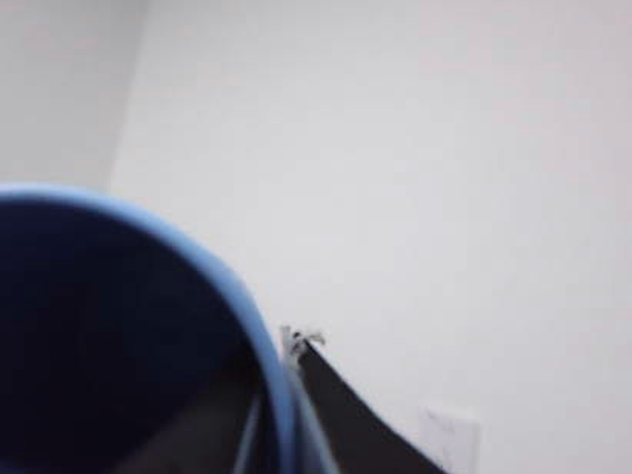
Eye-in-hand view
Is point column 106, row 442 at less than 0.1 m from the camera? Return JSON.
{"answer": false}
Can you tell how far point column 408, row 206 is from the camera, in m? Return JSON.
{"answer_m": 1.123}
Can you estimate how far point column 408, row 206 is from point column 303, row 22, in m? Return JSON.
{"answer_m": 0.419}
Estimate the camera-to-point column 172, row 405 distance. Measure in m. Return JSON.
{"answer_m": 0.196}
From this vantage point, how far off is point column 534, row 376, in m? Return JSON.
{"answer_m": 0.973}
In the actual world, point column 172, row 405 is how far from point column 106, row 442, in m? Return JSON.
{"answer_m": 0.021}
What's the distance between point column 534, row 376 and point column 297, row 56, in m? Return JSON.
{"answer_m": 0.692}
